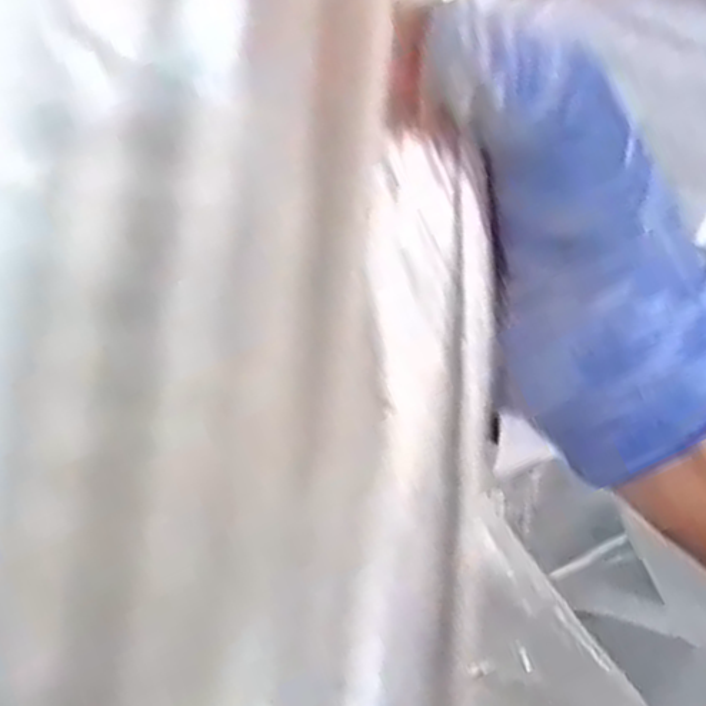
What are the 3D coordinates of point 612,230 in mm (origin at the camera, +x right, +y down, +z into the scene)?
(50, -23, 214)

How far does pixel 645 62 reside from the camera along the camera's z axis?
568 mm

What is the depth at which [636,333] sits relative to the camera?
230mm

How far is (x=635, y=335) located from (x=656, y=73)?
374mm

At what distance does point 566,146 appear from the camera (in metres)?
0.20

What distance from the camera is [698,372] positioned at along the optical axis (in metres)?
0.23

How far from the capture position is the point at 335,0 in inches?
6.48

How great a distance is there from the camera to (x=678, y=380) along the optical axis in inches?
9.19

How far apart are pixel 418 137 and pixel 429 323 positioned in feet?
0.11

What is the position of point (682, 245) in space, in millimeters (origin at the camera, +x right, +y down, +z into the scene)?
(68, -22, 228)

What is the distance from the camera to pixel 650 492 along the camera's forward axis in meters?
0.26

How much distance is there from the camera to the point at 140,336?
0.12 meters

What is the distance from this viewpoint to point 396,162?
0.20 m

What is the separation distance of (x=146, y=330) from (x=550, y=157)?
0.11 metres

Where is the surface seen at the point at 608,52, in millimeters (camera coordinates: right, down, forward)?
(134, -158, 573)
